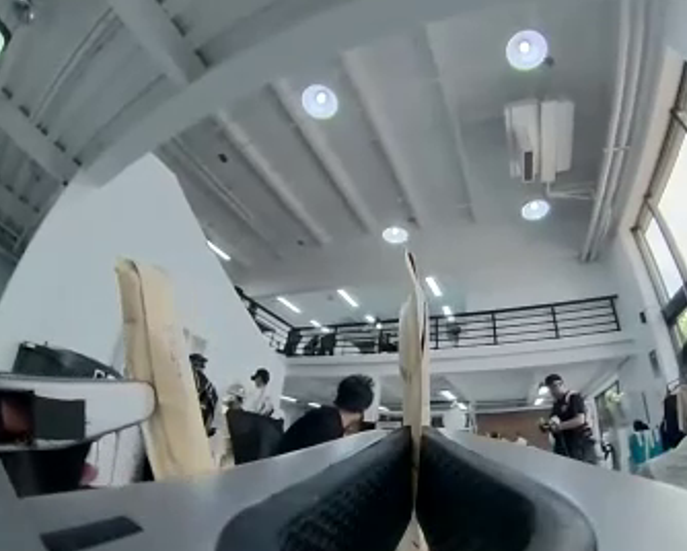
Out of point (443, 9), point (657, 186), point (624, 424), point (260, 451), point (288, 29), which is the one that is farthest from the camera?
point (624, 424)

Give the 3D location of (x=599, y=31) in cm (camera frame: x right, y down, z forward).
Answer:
(319.2, -338.1, 259.7)

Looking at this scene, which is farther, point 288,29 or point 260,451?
point 260,451

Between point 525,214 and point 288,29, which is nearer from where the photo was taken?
point 288,29

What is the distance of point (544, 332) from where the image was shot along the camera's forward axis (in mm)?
4909

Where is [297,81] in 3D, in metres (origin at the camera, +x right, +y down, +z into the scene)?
(-0.883, -3.207, 4.804)

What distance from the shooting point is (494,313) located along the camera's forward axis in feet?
17.99

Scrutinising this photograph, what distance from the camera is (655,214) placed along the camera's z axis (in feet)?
10.27

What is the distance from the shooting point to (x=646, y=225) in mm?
3592

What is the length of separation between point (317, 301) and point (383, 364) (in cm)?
272.0

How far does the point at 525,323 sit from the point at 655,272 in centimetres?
251.5

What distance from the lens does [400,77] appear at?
434.8 centimetres

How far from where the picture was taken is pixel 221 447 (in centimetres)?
342.8

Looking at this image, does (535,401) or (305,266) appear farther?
(305,266)

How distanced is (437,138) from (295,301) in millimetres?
5370

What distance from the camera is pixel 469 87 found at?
13.276 ft

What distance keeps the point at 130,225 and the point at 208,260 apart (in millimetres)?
1261

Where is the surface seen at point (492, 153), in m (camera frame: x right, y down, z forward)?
(2.576, -2.235, 4.889)

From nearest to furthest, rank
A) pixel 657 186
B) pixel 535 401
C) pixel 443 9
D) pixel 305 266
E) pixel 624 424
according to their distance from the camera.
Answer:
pixel 443 9
pixel 657 186
pixel 624 424
pixel 535 401
pixel 305 266

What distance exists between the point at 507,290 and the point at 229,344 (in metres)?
5.05

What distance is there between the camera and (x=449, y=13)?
39.06 inches

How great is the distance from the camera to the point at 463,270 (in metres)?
6.22

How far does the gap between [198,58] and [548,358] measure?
5.99 meters
